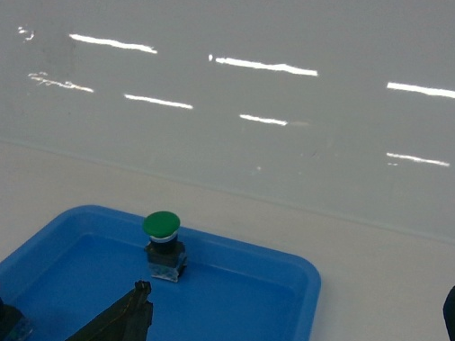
gripper opening for the green button seen at (160, 224) (cm):
3.6
